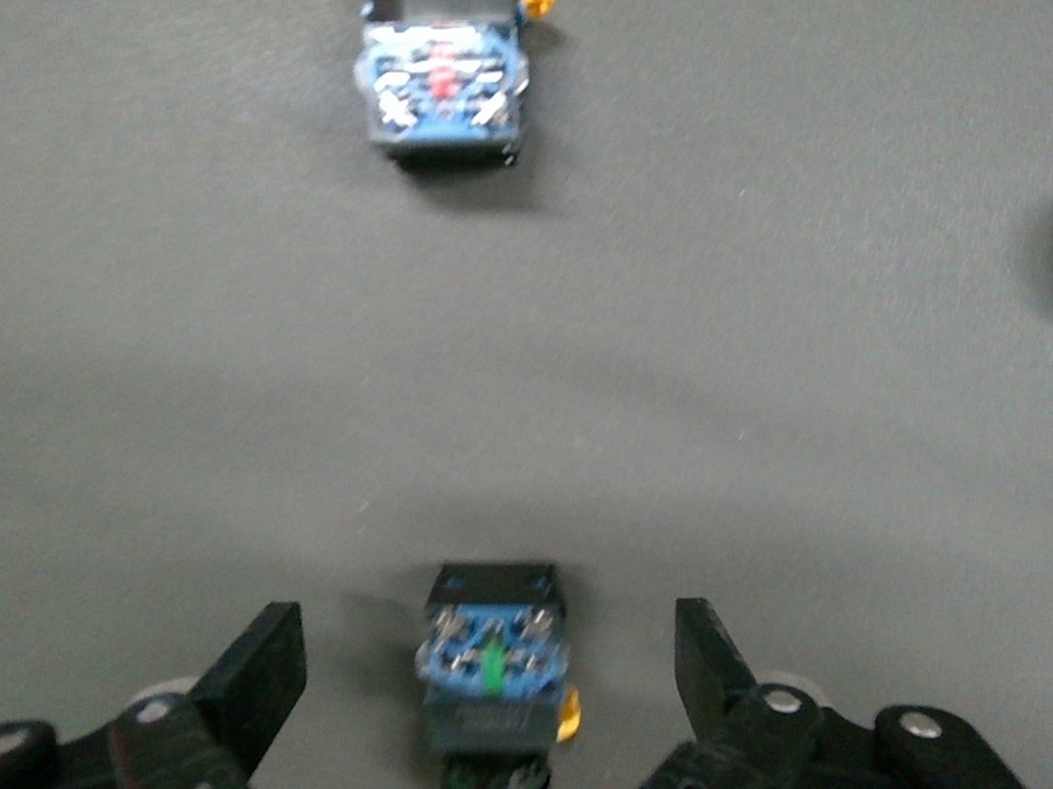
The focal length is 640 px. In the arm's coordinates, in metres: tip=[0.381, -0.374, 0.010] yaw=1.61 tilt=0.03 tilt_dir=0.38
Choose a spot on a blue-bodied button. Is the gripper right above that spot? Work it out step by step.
Blue-bodied button: pixel (491, 648)
Spot straight below the gripper: (491, 642)
Offset right in the image ≈ 0.001 m
Offset up in the image ≈ 0.005 m
Image right, in the arm's axes = (cos(yaw), sin(yaw)) = (cos(1.61), sin(1.61)) = (-0.039, 0.999)
Image up, in the arm's axes = (-sin(yaw), cos(yaw)) = (-0.999, -0.039)
Move = offset right · image right + offset up · image up = 0.001 · (-0.039, 0.999) + 0.005 · (-0.999, -0.039) = (-0.005, 0.001) m
Target = tip + move = (0.381, -0.374) + (-0.005, 0.001) = (0.376, -0.373) m
Distance to move = √((-0.005)² + 0.001²) = 0.005 m
Lined up (within 0.02 m)? 0.005 < 0.02, so yes
